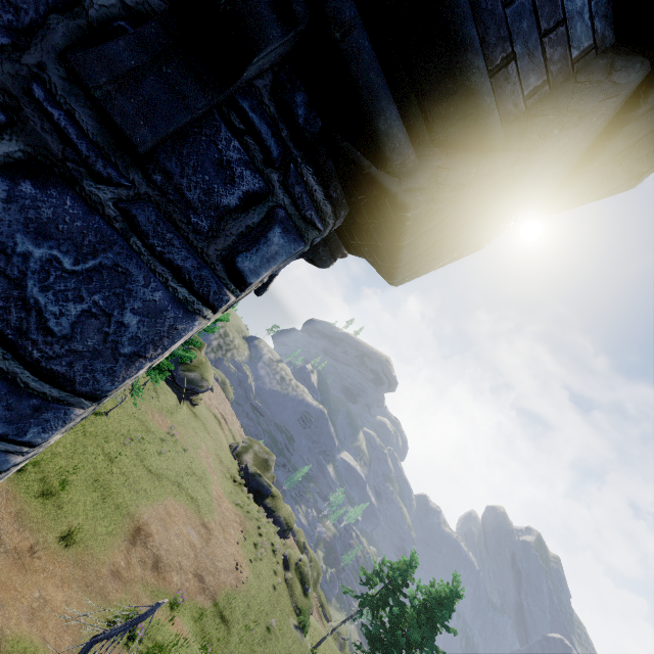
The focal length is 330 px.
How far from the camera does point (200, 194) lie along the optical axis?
1.60m

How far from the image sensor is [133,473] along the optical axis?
75.4ft

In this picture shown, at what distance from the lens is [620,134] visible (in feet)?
5.98

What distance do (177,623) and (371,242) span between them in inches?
967

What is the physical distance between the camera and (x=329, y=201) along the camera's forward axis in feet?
6.23

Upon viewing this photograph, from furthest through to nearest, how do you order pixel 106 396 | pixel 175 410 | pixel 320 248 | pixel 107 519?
1. pixel 175 410
2. pixel 107 519
3. pixel 320 248
4. pixel 106 396

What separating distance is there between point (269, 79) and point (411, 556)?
38.5m

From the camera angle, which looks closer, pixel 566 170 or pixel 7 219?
pixel 7 219

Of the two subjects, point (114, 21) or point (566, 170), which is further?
point (566, 170)

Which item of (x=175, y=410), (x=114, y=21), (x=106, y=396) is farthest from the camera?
(x=175, y=410)

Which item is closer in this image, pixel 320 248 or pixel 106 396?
pixel 106 396

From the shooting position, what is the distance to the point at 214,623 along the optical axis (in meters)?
21.1

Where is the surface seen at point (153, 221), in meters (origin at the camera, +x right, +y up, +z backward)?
(-0.83, 0.51, -1.57)

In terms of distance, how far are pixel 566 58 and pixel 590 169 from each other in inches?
32.4

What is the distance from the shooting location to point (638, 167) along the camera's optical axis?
2223 millimetres

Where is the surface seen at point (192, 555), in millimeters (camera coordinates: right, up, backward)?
(-9407, -15988, -22891)

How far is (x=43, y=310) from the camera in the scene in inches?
60.2

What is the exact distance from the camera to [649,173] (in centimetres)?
236

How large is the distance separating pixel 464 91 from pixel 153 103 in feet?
4.16

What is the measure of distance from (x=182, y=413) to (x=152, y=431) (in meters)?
13.9

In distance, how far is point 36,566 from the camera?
43.0 ft

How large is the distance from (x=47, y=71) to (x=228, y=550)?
111 ft

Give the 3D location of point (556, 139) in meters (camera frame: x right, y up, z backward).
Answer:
(1.03, 0.85, -1.47)
